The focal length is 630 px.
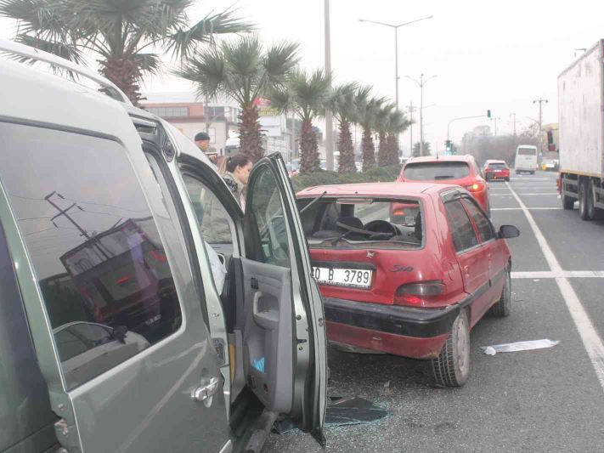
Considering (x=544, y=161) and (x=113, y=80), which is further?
(x=544, y=161)

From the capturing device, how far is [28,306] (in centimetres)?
150

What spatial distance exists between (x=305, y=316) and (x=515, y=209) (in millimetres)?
17528

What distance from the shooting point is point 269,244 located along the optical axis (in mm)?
3276

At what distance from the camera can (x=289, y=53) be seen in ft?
50.3

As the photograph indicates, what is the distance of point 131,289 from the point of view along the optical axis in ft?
6.61

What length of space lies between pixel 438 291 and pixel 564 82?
14.6 meters

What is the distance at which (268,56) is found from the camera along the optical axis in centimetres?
1534

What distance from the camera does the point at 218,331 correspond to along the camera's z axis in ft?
9.00

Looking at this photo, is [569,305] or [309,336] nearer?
[309,336]

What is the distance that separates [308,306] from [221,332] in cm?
40

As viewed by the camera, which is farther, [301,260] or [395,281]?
[395,281]

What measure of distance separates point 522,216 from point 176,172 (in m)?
15.8

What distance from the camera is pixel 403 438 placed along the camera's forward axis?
3.82 m

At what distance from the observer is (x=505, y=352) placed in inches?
214

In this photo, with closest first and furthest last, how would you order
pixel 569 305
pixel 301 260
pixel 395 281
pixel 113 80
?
pixel 301 260
pixel 395 281
pixel 569 305
pixel 113 80

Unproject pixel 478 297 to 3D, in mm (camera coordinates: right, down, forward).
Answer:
(1404, 567, 5044)

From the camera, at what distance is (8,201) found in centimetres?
150

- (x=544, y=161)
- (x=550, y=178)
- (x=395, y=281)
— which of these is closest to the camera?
(x=395, y=281)

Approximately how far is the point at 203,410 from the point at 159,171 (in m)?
0.97

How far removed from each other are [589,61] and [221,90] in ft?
27.1

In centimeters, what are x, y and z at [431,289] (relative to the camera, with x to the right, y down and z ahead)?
(88, 43, 434)

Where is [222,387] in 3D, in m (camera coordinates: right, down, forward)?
(-0.32, 0.65, 2.56)
